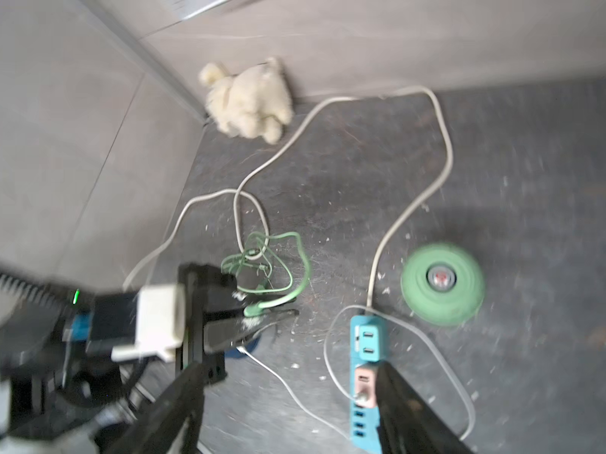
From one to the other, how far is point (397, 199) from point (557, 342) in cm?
26.0

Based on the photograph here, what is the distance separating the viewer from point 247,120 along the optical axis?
0.54 meters

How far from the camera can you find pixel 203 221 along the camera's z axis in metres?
0.64

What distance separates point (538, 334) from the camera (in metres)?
0.33

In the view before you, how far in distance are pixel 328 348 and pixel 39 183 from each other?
2.242 ft

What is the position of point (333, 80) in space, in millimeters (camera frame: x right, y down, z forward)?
(66, -298, 559)

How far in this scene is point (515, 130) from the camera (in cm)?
40.9

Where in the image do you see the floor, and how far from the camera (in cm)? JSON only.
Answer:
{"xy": [344, 204], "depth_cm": 49.0}

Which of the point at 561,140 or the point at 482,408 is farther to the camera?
the point at 561,140

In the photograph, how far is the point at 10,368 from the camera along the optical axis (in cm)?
16.8

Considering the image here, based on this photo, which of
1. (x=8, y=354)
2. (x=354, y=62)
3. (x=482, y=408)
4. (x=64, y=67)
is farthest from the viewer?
(x=64, y=67)

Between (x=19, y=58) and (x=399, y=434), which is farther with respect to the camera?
(x=19, y=58)

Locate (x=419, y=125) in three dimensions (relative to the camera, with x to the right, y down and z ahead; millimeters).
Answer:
(212, -173, 476)

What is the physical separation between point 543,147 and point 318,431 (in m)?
0.52

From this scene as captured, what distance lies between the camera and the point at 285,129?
61.5cm

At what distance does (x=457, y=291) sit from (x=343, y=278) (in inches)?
7.65

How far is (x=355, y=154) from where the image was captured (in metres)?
0.51

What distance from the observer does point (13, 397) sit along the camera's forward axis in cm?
19.5
